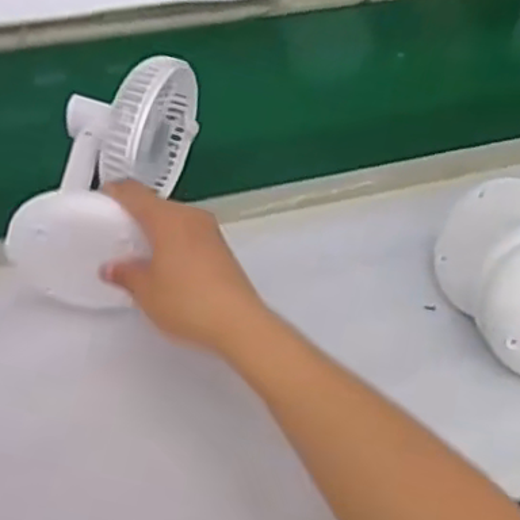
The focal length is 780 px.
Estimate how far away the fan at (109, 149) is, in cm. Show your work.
Opposite edges: (156, 55), (61, 301)
Real size ≈ 20.5 cm
Apparent size = √((156 − 61)² + (301 − 55)²) = 264 px
Distance from the camera = focal length × real size / apparent size = 780 × 20.5 / 264 = 60.6 cm
